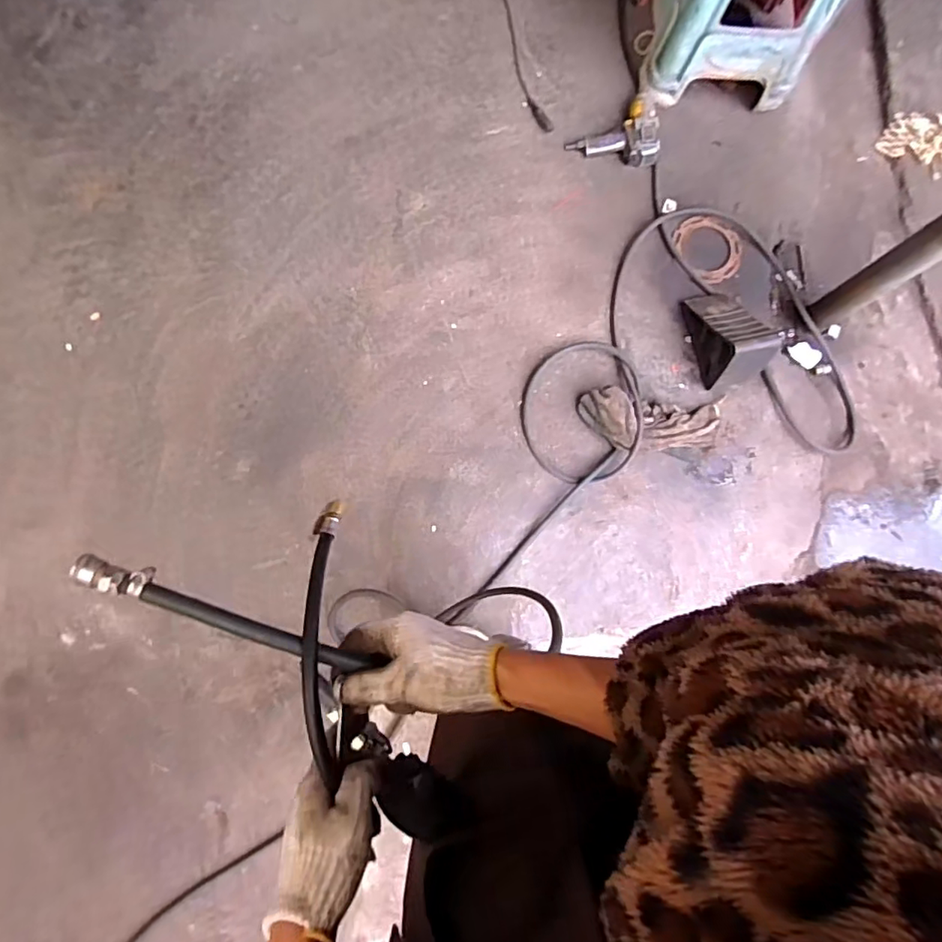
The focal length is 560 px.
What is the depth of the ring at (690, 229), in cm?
149.8
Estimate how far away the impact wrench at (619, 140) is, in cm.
147.8
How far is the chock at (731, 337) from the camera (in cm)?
138.5
